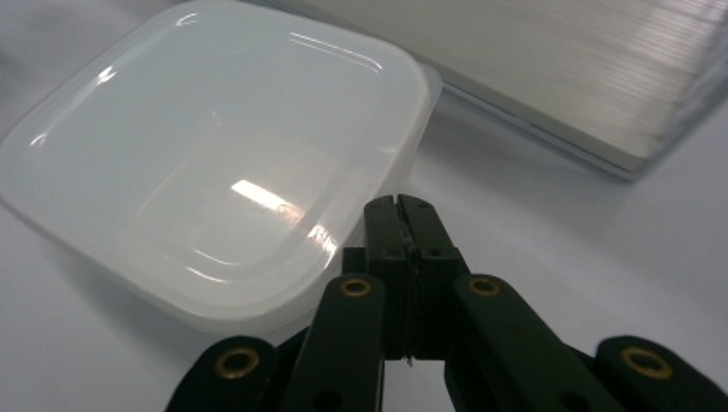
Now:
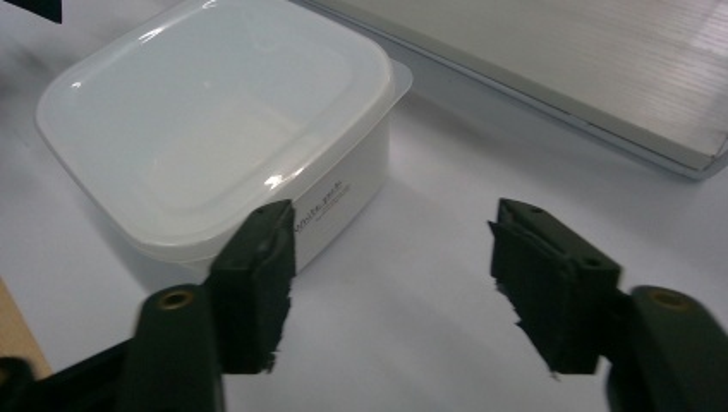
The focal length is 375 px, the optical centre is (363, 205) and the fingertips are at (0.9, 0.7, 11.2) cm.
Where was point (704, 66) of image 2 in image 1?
[639, 69]
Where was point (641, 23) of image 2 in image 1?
[582, 25]
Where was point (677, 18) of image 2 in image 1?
[615, 20]
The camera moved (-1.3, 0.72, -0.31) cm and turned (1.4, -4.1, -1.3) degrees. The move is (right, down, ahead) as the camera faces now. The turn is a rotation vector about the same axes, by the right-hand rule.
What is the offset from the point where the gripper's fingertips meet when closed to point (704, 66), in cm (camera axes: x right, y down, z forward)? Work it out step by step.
In image 1: (639, 69)
Lens distortion: small
With the camera's turn undone = (639, 69) rotated by (-1.4, 4.1, 1.3) degrees = (683, 79)
Parallax in x = 683 - 704 = -21 px
Pixels from centre = 683 - 363 = 320 px
Depth = (focal length * move right - pixels from centre * move ahead) / parallax = (375 * (-1.3) - 320 * (-0.31)) / (-21) = (-487.5 - (-99.2)) / (-21) = -388.3 / (-21) = 18.5 cm
Right of the camera ~ 17.0 cm
Down from the camera ~ -7.0 cm
Offset = (right, down, depth) - fingertips = (17.0, -7.0, 18.5) - (0.9, 0.7, 11.2) = (16.1, -7.7, 7.3) cm
Between the fingers? no
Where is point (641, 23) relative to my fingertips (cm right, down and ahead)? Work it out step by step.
In image 1: (582, 25)
Lens distortion: small
With the camera's turn undone = (582, 25) rotated by (-1.4, 4.1, 1.3) degrees = (621, 34)
Parallax in x = 621 - 641 = -20 px
Pixels from centre = 621 - 363 = 258 px
Depth = (focal length * move right - pixels from centre * move ahead) / parallax = (375 * (-1.3) - 258 * (-0.31)) / (-20) = (-487.5 - (-79.98)) / (-20) = -407.52 / (-20) = 20.4 cm
Right of the camera ~ 15.3 cm
Down from the camera ~ -10.1 cm
Offset = (right, down, depth) - fingertips = (15.3, -10.1, 20.4) - (0.9, 0.7, 11.2) = (14.4, -10.8, 9.2) cm
Between the fingers? no
